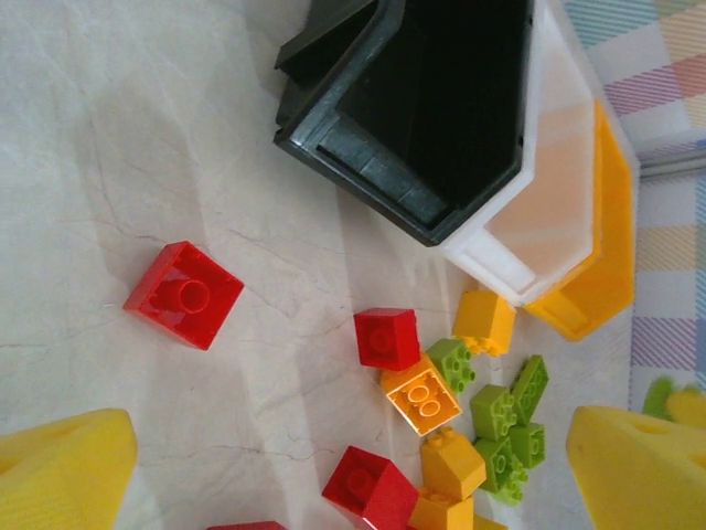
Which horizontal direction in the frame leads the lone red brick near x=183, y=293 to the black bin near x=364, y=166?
right
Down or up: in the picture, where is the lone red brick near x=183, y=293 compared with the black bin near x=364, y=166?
down
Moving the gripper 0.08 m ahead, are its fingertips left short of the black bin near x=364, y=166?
Yes
